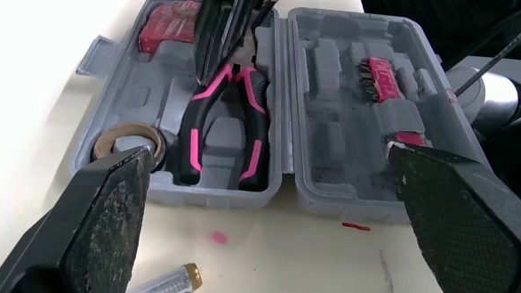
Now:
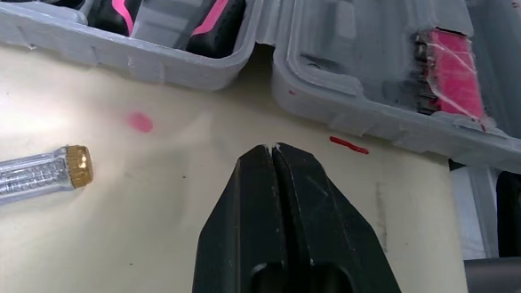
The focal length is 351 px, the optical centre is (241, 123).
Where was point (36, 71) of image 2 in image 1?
[148, 215]
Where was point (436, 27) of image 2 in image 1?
[398, 130]
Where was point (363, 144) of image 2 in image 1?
[365, 224]
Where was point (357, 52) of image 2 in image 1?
[348, 158]
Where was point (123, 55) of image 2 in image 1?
[203, 199]
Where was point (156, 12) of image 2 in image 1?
[212, 156]
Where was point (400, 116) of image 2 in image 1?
[383, 205]
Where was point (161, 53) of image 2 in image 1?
[226, 193]
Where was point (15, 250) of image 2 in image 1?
out of view
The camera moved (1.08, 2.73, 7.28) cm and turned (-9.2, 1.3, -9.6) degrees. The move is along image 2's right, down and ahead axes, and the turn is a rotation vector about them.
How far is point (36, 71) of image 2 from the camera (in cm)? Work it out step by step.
In image 1: (148, 215)
Lens distortion: small
With the camera's turn undone = (148, 215) rotated by (9.2, -1.3, 9.6) degrees = (133, 140)
Disparity in x = 133 − 36 = 97 px
Pixels from centre = 133 − 241 = -108 px
Depth = (focal length × move right − pixels from centre × move ahead) ÷ disparity = (351 × 1.08 − (-108) × 7.28) ÷ 97 = (379.08 − (-786.24)) ÷ 97 = 1165.32 ÷ 97 = 12.0 cm
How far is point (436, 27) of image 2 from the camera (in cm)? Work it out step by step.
In image 1: (398, 130)
Lens distortion: small
With the camera's turn undone = (398, 130) rotated by (9.2, -1.3, 9.6) degrees = (390, 99)
Disparity in y = 99 − 27 = 72 px
Pixels from centre = 99 − 123 = -24 px
Depth = (focal length × move down − pixels from centre × move ahead) ÷ disparity = (351 × 2.73 − (-24) × 7.28) ÷ 72 = (958.23 − (-174.72)) ÷ 72 = 1132.95 ÷ 72 = 15.7 cm
